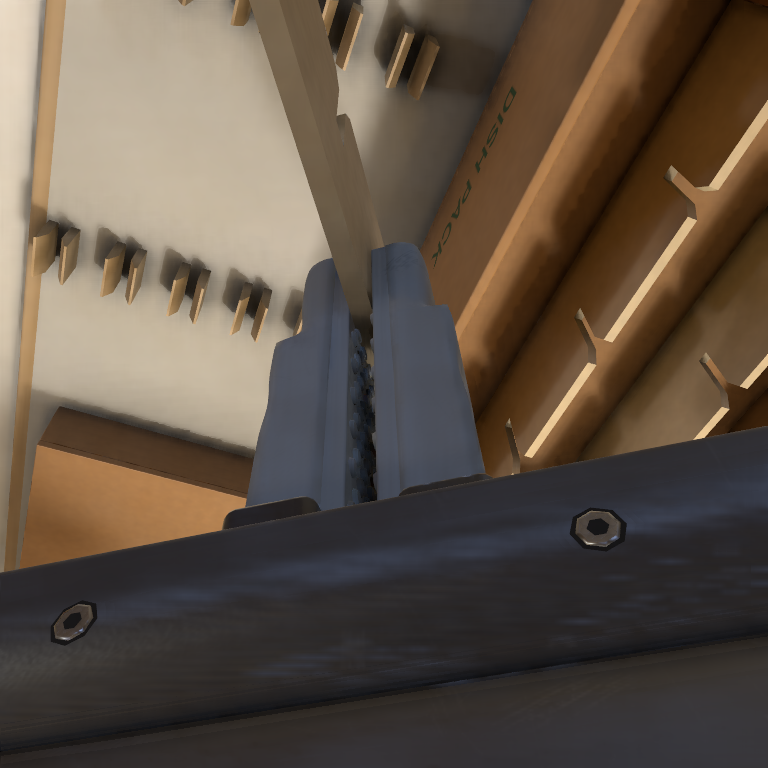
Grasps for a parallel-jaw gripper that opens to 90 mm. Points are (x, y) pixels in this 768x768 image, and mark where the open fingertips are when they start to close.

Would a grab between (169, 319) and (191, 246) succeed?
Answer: Yes

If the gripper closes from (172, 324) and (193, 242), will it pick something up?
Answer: Yes

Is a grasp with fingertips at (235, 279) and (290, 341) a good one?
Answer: No

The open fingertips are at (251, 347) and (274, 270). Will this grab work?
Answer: Yes

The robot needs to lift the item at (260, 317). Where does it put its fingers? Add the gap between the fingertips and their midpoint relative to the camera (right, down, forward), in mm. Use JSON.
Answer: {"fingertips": [[252, 350], [273, 267]], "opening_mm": 49, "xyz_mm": [-59, -36, 328]}

